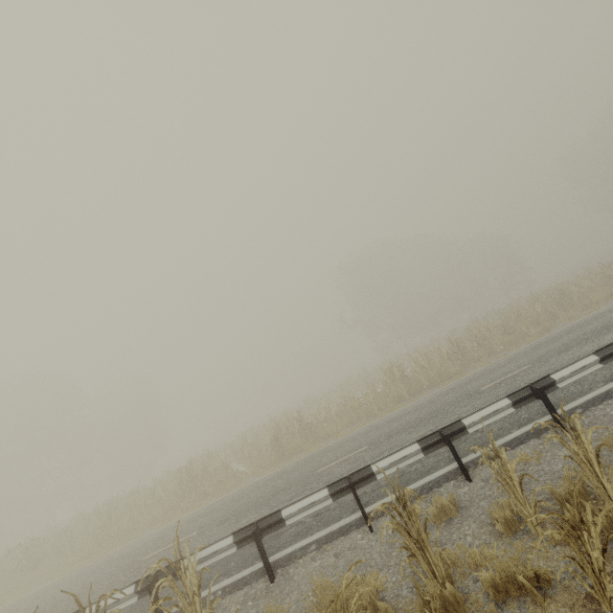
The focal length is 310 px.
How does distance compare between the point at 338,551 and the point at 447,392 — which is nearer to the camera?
the point at 338,551

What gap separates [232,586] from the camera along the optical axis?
227 inches

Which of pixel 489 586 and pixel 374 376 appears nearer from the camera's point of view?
pixel 489 586

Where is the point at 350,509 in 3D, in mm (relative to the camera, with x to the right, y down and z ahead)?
(909, 4224, 6391)

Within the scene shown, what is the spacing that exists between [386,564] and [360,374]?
2744 centimetres

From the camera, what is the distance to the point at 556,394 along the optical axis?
7047mm

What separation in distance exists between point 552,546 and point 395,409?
10.7m

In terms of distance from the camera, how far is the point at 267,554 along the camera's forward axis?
6195mm

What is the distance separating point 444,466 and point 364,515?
6.51 ft

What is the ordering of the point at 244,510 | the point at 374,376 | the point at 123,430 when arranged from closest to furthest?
the point at 244,510 < the point at 374,376 < the point at 123,430

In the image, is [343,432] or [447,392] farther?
[343,432]

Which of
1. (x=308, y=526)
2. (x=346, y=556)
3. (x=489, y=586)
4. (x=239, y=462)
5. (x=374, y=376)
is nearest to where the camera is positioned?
(x=489, y=586)

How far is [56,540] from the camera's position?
1599cm

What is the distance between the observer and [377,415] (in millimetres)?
14805

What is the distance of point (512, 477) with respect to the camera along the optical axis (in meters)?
3.90

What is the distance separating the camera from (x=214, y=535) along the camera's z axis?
8383 millimetres

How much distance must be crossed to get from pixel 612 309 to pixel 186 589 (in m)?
16.4

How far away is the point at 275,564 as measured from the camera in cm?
580

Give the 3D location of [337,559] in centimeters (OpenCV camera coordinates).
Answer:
(53, 433, 523)

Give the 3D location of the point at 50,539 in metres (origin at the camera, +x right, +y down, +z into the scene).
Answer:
(-13.30, 12.10, 15.91)
